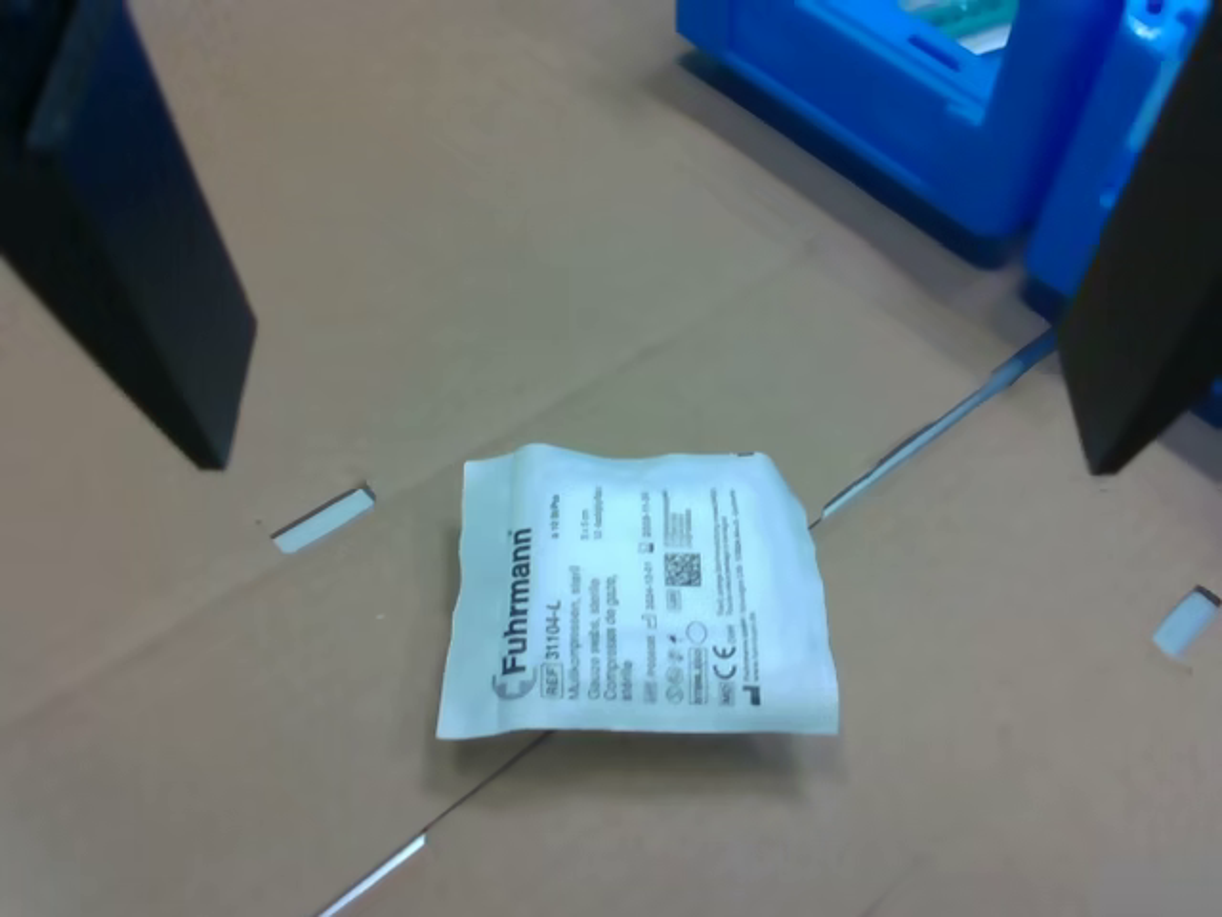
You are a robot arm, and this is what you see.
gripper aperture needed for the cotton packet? Approximately 83 millimetres
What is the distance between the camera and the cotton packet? Approximately 265 millimetres
